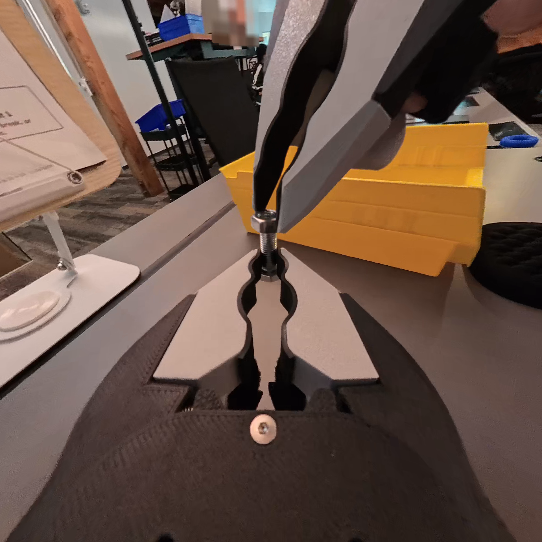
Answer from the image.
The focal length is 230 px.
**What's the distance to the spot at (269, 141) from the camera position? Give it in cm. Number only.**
11.2

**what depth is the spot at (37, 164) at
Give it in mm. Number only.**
211

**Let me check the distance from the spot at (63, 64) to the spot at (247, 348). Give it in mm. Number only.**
5031

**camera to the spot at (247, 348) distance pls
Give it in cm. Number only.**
7.2

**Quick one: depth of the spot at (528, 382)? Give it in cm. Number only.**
15.8

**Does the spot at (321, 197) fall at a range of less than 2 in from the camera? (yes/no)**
No.

